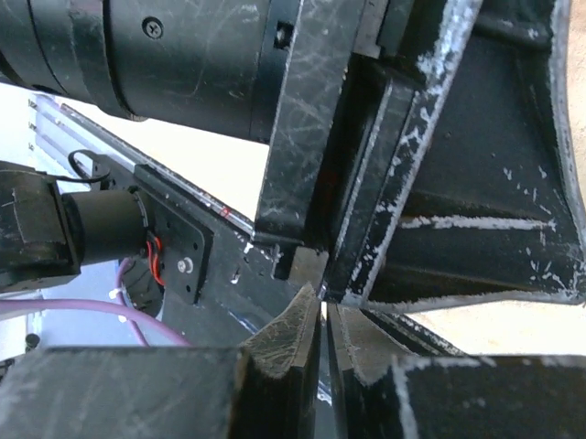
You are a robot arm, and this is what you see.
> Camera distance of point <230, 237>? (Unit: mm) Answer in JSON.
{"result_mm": 307}
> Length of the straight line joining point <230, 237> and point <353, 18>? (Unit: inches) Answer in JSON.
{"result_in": 10.0}
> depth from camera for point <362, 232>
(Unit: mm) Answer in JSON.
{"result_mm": 80}
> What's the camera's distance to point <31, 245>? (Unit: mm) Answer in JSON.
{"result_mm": 283}
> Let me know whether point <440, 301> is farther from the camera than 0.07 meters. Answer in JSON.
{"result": true}
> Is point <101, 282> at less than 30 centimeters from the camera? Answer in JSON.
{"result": false}
